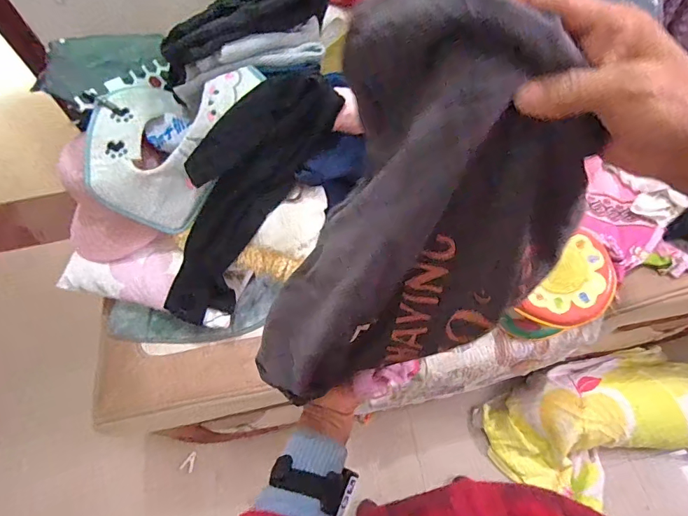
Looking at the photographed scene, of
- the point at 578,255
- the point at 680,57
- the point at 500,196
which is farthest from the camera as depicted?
the point at 578,255

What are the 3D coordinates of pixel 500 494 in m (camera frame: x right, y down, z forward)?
(0.159, 0.239, 0.408)

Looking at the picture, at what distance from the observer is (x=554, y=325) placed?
74.8cm

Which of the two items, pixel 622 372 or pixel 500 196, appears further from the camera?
pixel 622 372

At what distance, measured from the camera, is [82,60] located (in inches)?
32.30

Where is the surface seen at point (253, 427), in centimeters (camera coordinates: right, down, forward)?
(-23.4, 44.1, 107.8)

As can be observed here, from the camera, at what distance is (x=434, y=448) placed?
1220mm

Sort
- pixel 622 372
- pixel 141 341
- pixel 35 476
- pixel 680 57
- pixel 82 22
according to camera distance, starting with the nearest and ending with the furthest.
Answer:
pixel 680 57 → pixel 141 341 → pixel 82 22 → pixel 622 372 → pixel 35 476

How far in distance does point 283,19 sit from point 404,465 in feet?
3.84

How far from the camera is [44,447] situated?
4.823 ft

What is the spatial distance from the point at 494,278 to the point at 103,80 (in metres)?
0.88

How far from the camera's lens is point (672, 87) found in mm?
193

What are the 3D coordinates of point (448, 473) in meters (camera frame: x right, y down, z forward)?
(0.314, 0.641, 1.205)

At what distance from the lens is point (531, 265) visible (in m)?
0.35

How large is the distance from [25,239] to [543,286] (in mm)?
2331

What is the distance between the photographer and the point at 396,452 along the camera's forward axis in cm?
121.6

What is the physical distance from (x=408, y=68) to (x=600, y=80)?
105 millimetres

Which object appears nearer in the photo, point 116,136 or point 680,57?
point 680,57

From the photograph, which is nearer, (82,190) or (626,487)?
(82,190)

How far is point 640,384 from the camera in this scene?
42.30 inches

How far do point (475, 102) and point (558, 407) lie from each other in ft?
3.66

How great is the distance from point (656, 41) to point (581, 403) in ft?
3.69

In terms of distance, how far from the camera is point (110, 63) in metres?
0.85
